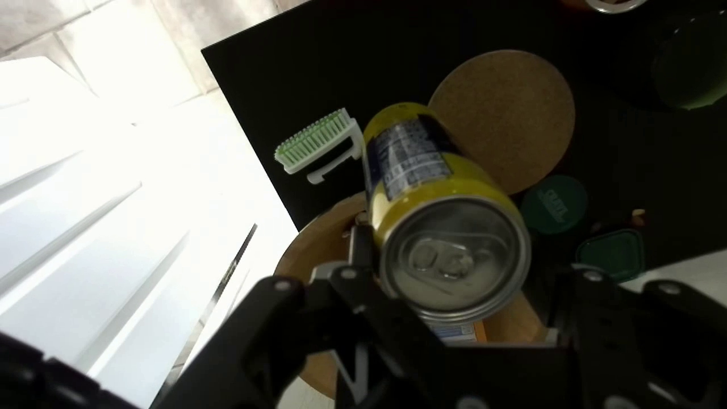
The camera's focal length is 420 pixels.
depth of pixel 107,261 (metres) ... 0.877
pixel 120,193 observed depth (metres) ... 1.042
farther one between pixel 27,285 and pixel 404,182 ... pixel 27,285
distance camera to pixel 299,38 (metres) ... 0.466
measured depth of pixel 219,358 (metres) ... 0.088
